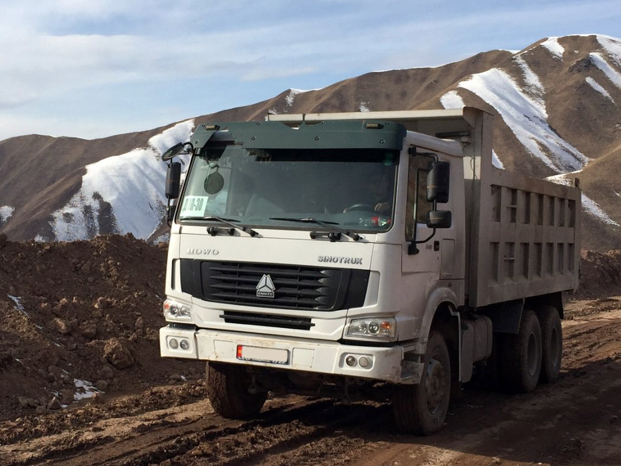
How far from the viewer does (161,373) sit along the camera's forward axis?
1037 centimetres

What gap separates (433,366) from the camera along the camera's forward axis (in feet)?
24.1

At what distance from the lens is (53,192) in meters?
78.0

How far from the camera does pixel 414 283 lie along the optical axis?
683 centimetres

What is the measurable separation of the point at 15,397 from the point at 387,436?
13.5ft

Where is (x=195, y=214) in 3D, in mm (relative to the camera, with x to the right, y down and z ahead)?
(-1063, -175, 7135)

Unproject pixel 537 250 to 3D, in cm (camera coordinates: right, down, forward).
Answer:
(306, 23, 1046)

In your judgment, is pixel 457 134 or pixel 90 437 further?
pixel 457 134

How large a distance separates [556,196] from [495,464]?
17.9 feet

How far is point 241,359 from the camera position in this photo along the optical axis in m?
6.75

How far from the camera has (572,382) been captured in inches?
429

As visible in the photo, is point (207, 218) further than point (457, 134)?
No

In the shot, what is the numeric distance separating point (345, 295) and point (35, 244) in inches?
307

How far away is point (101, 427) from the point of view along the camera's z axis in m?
7.34

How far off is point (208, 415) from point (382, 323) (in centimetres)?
251

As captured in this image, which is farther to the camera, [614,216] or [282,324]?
[614,216]

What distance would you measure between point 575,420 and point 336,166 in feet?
13.5

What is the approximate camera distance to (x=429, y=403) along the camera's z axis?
7414 mm

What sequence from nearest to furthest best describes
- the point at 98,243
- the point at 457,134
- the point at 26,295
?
1. the point at 457,134
2. the point at 26,295
3. the point at 98,243

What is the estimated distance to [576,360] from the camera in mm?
12918

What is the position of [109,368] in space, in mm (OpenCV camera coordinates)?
(-2559, 1722, 9860)

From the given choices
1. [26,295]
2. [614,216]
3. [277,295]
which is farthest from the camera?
[614,216]

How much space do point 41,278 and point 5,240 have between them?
0.99m
